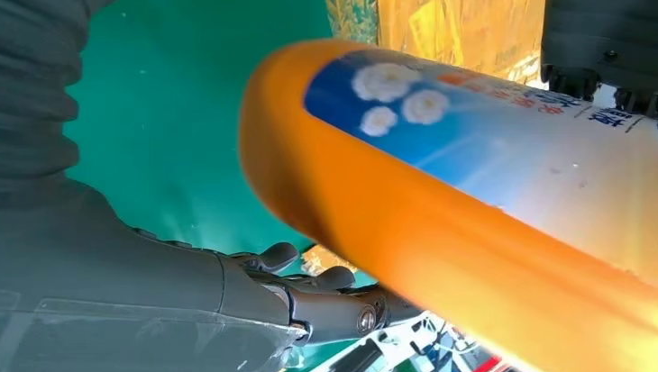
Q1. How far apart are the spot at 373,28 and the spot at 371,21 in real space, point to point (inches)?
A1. About 0.2 in

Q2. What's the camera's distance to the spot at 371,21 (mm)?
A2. About 268 mm

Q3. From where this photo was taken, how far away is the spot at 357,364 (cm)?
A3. About 86.4 cm

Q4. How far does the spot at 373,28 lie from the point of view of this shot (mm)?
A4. About 272 mm

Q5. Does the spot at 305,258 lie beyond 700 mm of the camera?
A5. Nope

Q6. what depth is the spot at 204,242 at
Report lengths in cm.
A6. About 36.1 cm

